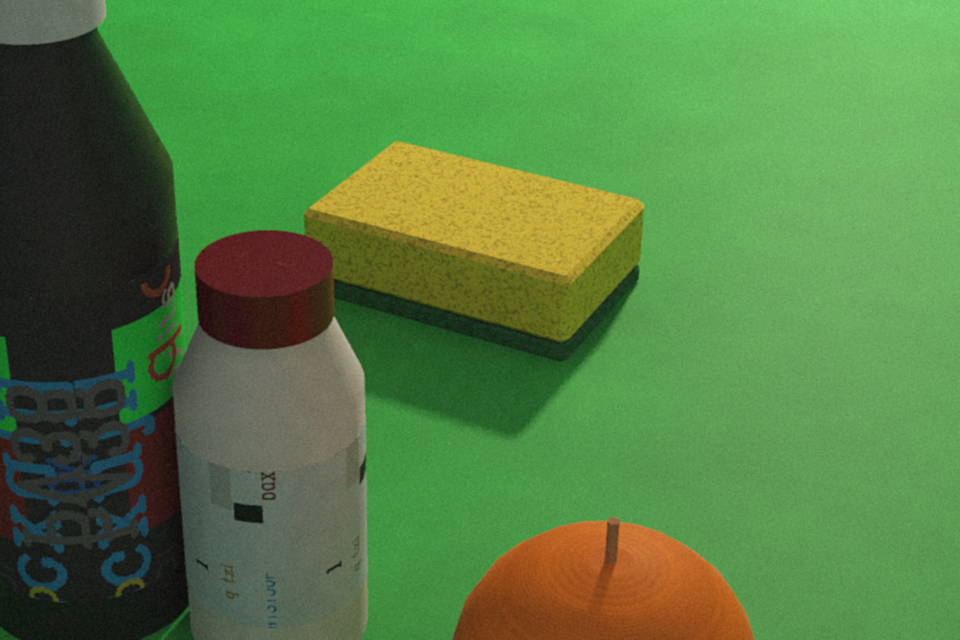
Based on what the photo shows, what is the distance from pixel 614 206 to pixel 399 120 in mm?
146

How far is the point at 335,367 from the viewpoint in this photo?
411mm

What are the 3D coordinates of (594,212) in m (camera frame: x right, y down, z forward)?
(0.036, -0.033, 0.582)

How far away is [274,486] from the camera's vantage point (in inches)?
16.17

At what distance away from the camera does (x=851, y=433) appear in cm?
53.1

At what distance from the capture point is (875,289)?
60.3 cm

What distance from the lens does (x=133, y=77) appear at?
0.735 m

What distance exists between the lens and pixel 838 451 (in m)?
0.524

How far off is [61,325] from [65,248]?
19mm

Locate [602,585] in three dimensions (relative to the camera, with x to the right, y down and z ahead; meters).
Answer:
(0.025, 0.053, 0.376)

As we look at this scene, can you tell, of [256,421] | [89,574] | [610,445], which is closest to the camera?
[256,421]

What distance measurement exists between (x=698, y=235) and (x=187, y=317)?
175mm

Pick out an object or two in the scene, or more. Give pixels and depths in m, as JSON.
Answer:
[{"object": "bottle", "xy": [271, 447], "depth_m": 0.406}]

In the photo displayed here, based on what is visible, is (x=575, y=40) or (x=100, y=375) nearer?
(x=100, y=375)

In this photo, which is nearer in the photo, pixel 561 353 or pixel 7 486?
pixel 7 486

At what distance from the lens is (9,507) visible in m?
0.427

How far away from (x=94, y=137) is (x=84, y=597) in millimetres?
114

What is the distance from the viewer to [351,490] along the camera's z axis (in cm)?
42.5
